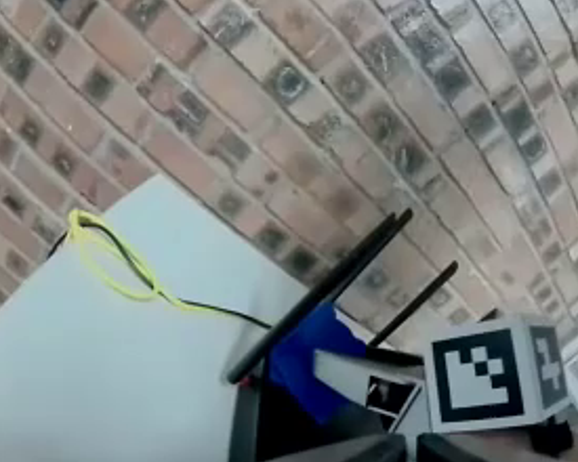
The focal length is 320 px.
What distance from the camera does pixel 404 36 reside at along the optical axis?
0.39 metres

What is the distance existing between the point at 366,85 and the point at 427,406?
16.02 inches

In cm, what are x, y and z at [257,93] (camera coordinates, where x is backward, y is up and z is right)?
(-44.0, 18.4, -4.9)

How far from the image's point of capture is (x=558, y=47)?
0.35 m

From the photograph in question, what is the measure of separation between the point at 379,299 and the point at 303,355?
0.32m

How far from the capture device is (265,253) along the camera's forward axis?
53.4cm

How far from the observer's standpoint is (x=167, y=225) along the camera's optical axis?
0.41m

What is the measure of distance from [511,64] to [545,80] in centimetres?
7.1

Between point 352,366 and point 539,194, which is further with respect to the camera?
point 539,194

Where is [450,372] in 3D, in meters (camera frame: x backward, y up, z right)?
(-0.156, -0.084, 0.090)

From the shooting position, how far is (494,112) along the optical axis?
1.350ft

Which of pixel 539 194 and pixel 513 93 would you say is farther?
pixel 539 194

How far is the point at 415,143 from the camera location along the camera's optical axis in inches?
17.57

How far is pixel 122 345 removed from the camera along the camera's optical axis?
25.7 centimetres

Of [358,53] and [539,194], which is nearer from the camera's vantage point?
[358,53]

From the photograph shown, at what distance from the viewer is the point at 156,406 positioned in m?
0.23

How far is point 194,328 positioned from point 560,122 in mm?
618

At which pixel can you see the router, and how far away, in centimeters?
(257, 412), 23.7 centimeters
